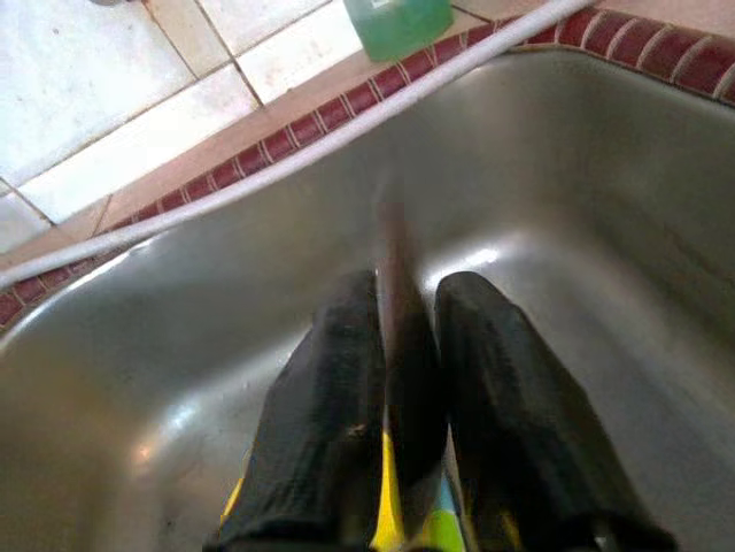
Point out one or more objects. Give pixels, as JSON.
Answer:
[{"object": "blurred utensil", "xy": [395, 247]}]

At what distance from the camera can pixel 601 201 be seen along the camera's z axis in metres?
0.27

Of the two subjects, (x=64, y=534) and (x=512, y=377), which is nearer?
(x=512, y=377)

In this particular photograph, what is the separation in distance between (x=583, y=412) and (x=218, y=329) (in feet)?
0.98

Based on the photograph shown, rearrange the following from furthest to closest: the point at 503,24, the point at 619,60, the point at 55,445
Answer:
the point at 55,445 > the point at 503,24 > the point at 619,60

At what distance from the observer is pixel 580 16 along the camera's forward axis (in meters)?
0.23

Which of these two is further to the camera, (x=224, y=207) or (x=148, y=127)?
(x=148, y=127)

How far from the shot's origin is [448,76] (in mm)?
255

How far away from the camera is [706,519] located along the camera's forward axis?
0.20 metres

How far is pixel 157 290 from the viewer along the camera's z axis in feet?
0.98

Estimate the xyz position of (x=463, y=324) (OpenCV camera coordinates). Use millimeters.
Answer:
(16, 9, 76)

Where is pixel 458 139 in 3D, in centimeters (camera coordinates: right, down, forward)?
(5.6, -8.0, 27.9)

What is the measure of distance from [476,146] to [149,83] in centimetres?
22.9

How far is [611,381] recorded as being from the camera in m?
0.25

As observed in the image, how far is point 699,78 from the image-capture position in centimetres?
17.5

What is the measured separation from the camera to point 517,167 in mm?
288

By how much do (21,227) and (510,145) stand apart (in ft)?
1.20

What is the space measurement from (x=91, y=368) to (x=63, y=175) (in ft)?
0.48
